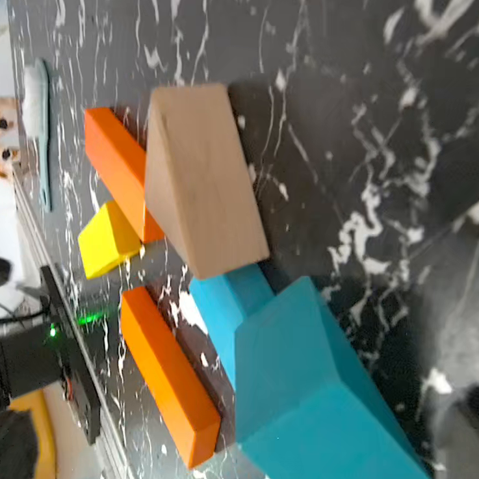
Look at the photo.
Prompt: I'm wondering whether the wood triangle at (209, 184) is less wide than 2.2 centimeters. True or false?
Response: false

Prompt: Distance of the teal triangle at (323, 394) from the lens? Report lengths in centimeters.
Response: Around 9.5 centimeters.

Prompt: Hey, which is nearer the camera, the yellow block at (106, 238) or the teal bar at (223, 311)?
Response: The teal bar is closer.

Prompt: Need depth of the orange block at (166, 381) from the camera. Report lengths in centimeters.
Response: Around 20.8 centimeters.

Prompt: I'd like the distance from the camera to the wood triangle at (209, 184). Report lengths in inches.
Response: The depth is 5.5 inches.

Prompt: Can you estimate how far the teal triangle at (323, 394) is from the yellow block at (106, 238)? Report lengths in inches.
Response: About 7.3 inches, straight-line.

